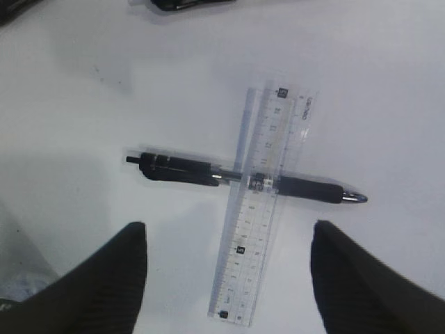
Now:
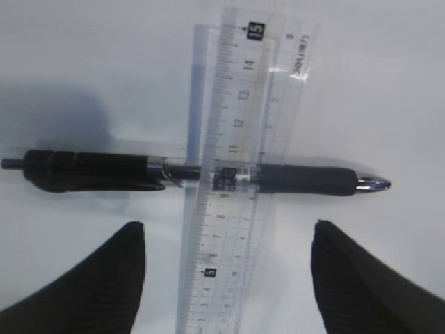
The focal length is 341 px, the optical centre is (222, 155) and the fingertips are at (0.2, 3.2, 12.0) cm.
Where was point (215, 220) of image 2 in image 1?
[248, 210]
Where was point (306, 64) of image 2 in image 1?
[311, 113]
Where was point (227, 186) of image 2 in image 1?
[257, 186]
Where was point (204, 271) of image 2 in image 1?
[237, 248]
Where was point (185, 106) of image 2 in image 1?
[237, 133]
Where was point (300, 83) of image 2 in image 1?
[306, 124]
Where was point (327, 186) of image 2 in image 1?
[322, 193]
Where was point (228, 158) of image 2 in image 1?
[260, 167]
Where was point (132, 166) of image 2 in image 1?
[201, 168]
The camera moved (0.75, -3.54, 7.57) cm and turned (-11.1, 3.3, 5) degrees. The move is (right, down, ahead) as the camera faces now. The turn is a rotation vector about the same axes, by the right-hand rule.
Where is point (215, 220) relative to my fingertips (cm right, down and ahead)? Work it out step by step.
Match in image 1: (248, 210)
Lens distortion: small
With the camera's turn undone = (248, 210) rotated by (11.1, -3.3, -5) degrees = (230, 142)
Disparity in y = 142 - 220 = -78 px
Pixels from centre = 142 - 155 = -13 px
Depth = (focal length * move down - pixels from centre * move ahead) / disparity = (341 * (-3.54) - (-13) * 7.57) / (-78) = (-1207.14 - (-98.41)) / (-78) = -1108.73 / (-78) = 14.2 cm
Right of the camera = (x - centre x) * depth / focal length = (215 - 222) * 14.2 / 341 = -0.3 cm
Down from the camera = (y - centre y) * depth / focal length = (220 - 155) * 14.2 / 341 = 2.7 cm
Offset = (right, down, depth) - fingertips = (-0.3, 2.7, 14.2) - (0.2, 3.2, 12.0) = (-0.5, -0.5, 2.2) cm
Is that point where the fingertips would close? no
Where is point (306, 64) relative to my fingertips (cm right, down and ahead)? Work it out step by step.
Match in image 1: (311, 113)
Lens distortion: small
With the camera's turn undone = (311, 113) rotated by (11.1, -3.3, -5) degrees = (287, 37)
Disparity in y = 37 - 64 = -27 px
Pixels from centre = 37 - 155 = -118 px
Depth = (focal length * move down - pixels from centre * move ahead) / disparity = (341 * (-3.54) - (-118) * 7.57) / (-27) = (-1207.14 - (-893.26)) / (-27) = -313.88 / (-27) = 11.6 cm
Right of the camera = (x - centre x) * depth / focal length = (306 - 222) * 11.6 / 341 = 2.9 cm
Down from the camera = (y - centre y) * depth / focal length = (64 - 155) * 11.6 / 341 = -3.1 cm
Offset = (right, down, depth) - fingertips = (2.9, -3.1, 11.6) - (0.2, 3.2, 12.0) = (2.7, -6.3, -0.4) cm
Is that point where the fingertips would close? no
